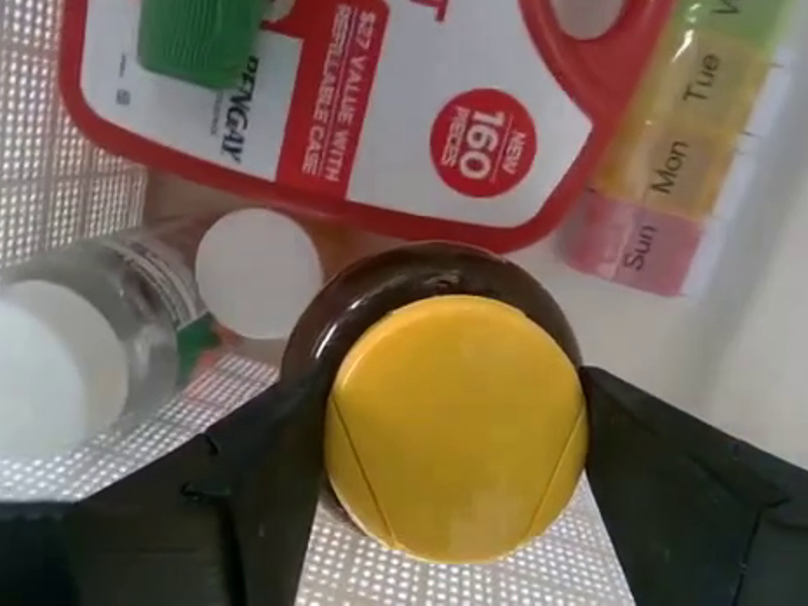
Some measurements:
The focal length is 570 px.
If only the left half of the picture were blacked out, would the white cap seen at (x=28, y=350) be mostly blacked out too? yes
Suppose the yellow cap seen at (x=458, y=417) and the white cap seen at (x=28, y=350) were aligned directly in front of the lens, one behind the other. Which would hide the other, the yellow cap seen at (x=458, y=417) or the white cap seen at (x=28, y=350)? the yellow cap
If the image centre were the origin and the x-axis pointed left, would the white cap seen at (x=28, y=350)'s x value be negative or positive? positive
